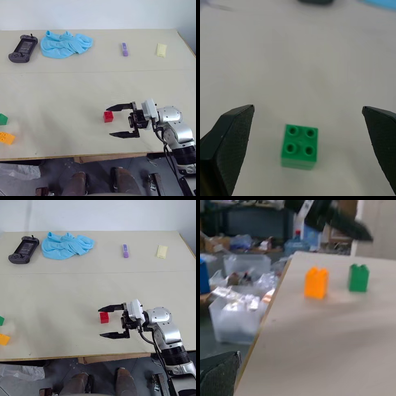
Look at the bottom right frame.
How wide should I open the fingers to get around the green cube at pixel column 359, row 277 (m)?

0.034

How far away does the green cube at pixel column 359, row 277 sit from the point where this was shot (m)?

0.482

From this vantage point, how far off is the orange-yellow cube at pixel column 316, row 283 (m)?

0.439

